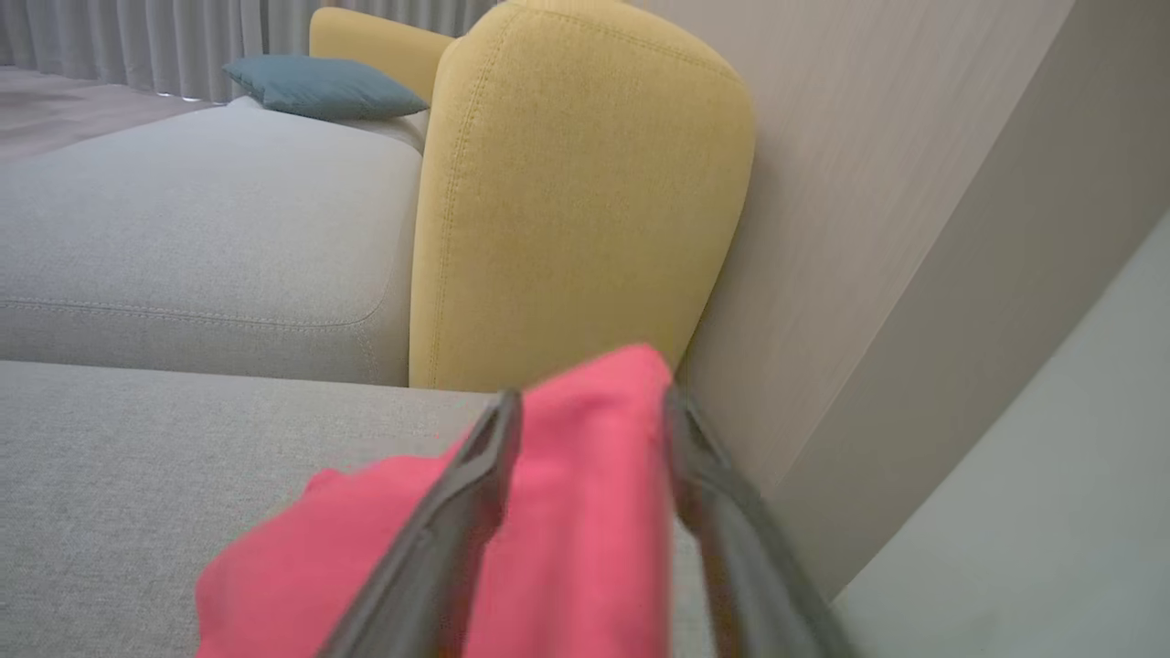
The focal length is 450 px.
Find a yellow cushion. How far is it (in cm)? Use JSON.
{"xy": [590, 138], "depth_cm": 36.7}
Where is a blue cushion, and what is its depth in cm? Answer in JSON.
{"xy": [318, 88], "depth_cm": 126.1}
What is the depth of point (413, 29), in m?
2.21
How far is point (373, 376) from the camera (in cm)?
50.8
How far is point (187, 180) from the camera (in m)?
0.59
